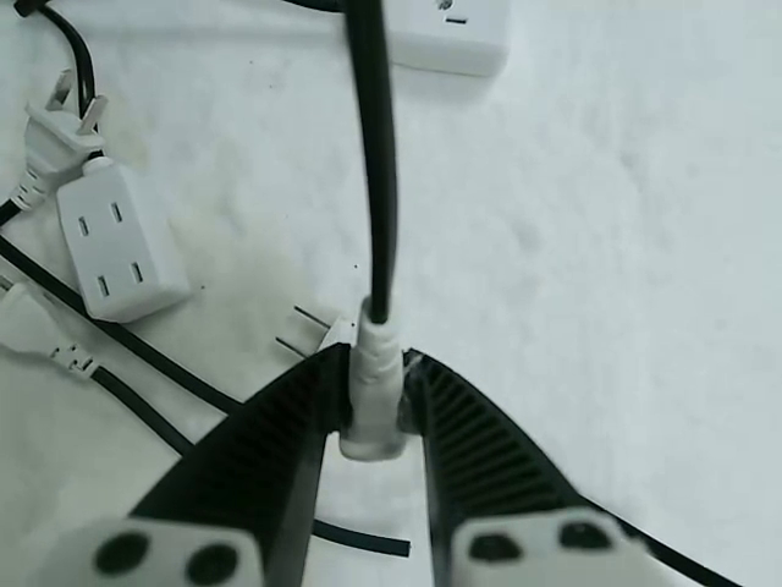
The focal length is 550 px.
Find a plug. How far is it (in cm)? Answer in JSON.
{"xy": [369, 415], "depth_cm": 12.4}
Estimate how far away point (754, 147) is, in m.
0.197
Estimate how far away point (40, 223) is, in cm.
20.5
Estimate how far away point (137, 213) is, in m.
0.185
